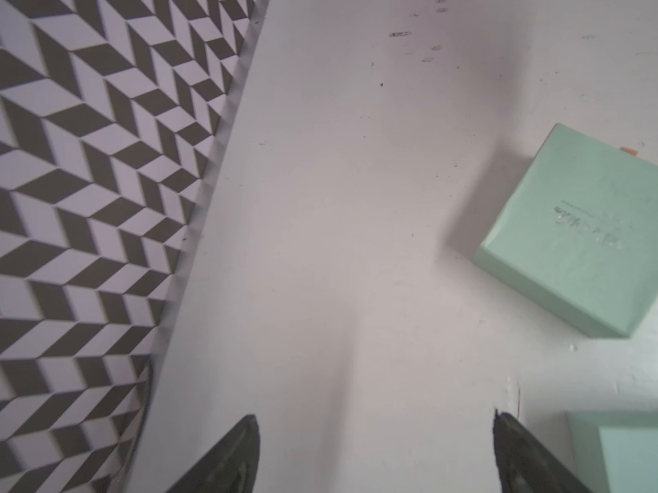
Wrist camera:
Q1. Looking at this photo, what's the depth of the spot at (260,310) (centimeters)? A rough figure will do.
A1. 24 cm

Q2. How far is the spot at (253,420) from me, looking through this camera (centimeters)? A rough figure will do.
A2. 9 cm

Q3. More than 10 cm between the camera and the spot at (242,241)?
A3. yes

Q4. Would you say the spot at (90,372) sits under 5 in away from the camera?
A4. no

